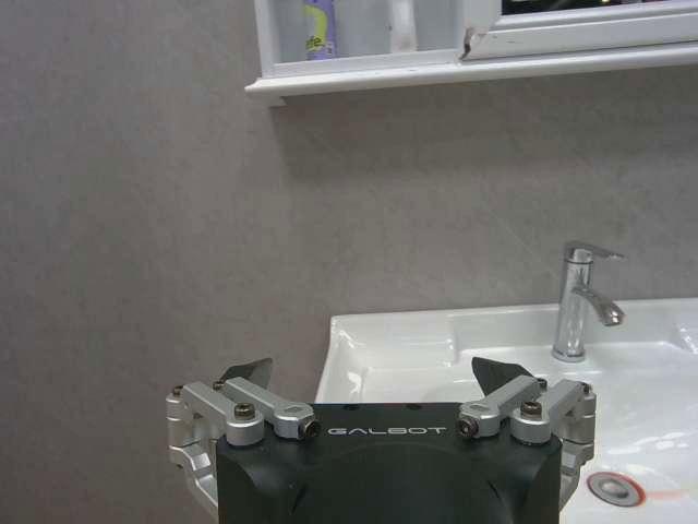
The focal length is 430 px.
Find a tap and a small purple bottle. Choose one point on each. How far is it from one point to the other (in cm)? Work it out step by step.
Tap: pixel (578, 294), depth ≈ 63.3 cm
Small purple bottle: pixel (321, 44), depth ≈ 59.3 cm
Difference in the image plane ≈ 51.6 cm
Depth difference = 63.3 - 59.3 = 4.0 cm
Total distance = sqrt(difference in the image plane^2 + depth difference^2) = sqrt(51.6^2 + 4.0^2) = 51.8 cm
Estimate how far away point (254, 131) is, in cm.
69.7
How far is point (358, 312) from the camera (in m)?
0.763
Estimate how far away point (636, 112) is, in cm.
66.3
